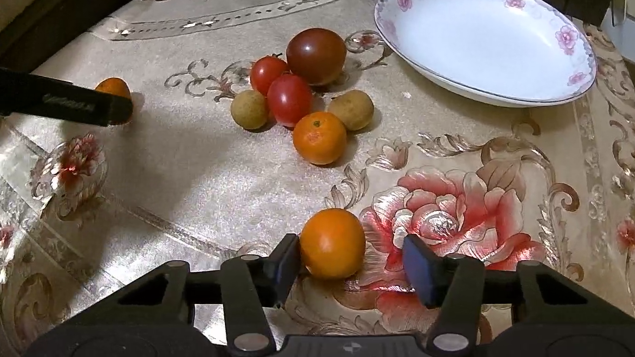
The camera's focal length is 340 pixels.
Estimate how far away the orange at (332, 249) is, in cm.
15.5
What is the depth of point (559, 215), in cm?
17.4
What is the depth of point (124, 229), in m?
0.17
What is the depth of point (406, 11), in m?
0.27
